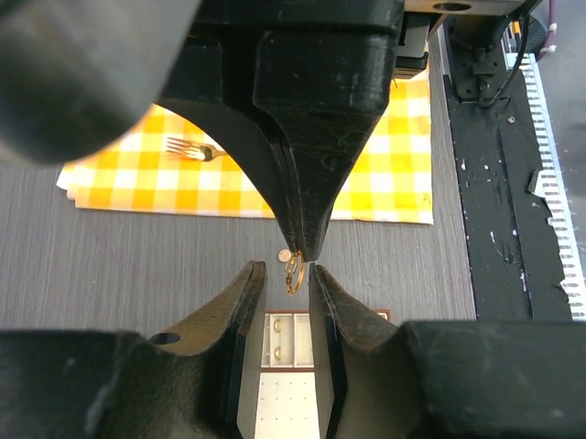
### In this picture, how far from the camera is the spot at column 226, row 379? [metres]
0.061

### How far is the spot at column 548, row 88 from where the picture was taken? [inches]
18.5

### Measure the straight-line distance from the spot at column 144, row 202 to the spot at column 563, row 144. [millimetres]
526

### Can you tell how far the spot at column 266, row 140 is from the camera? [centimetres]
9.1

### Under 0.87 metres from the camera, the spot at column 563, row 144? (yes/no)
Yes.

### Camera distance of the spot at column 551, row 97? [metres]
0.465

